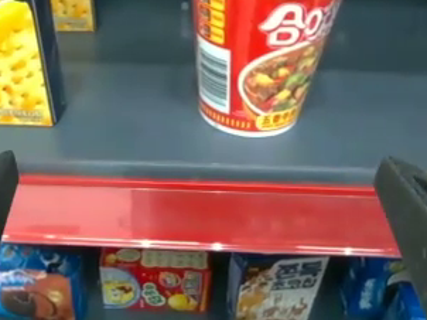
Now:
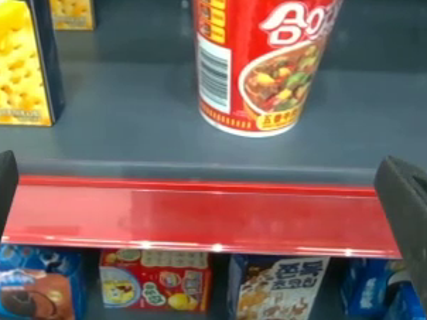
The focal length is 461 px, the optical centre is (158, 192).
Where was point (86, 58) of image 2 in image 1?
[88, 59]
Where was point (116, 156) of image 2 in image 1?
[117, 156]
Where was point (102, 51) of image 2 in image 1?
[103, 52]
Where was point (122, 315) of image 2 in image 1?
[122, 315]
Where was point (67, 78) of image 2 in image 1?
[68, 79]
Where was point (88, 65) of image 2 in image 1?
[89, 66]
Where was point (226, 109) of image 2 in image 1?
[226, 109]
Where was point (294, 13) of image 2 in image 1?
[293, 14]
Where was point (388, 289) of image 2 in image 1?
[387, 289]
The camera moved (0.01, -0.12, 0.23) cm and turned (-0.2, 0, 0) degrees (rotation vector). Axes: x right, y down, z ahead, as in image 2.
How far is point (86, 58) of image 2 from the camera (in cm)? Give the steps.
Same point in image 1: (88, 59)
Lens distortion: small
With the camera's turn undone = (88, 59) rotated by (0.2, 0, 0) degrees = (88, 57)
Disparity in x = 88 − 86 = 2 px, too small to triangulate
Depth ≈ 32.7 cm
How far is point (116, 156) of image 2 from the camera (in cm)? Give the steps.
Same point in image 1: (117, 156)
Lens distortion: small
With the camera's turn undone = (117, 156) rotated by (0.2, 0, 0) degrees = (117, 154)
Disparity in y = 154 − 156 = -2 px, too small to triangulate
Depth ≈ 24.0 cm
